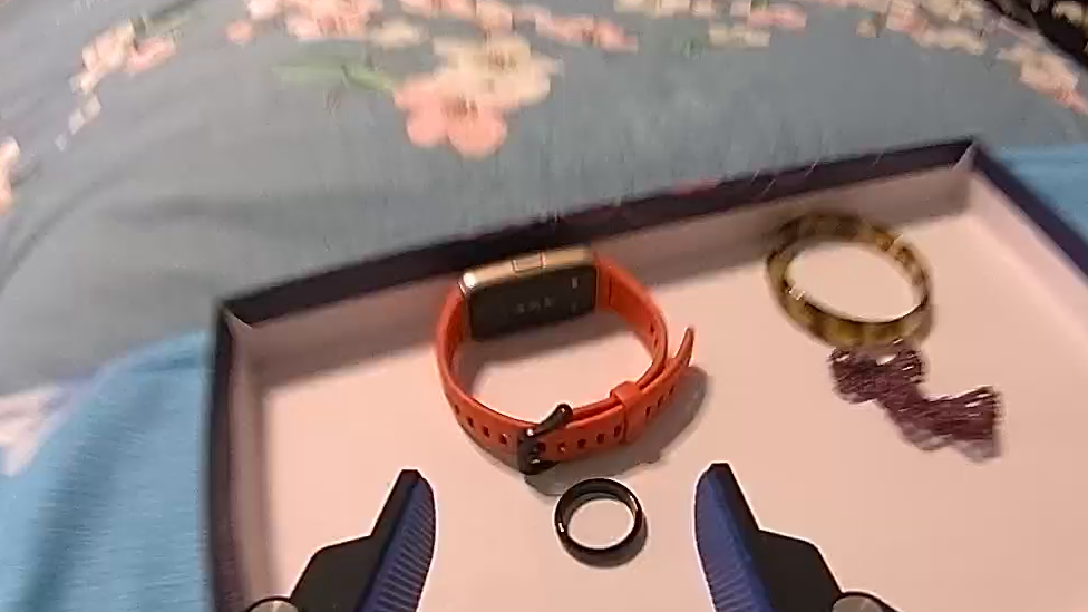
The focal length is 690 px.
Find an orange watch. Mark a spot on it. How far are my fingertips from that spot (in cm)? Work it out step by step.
Where the fingertips would meet: at (561, 489), depth ≈ 13.1 cm
Orange watch: at (527, 292), depth ≈ 20.0 cm
Forward = object depth − fingertip depth = 20.0 − 13.1 = 6.9 cm
Right of the fingertips ≈ -1.0 cm
Down from the fingertips ≈ -4.0 cm
Distance = √(forward² + right² + down²) = √(6.9² + (-1.0)² + (-4.0)²) = 8.0 cm
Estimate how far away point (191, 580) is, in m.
0.152
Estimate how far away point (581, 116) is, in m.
0.425
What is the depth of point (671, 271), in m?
0.226
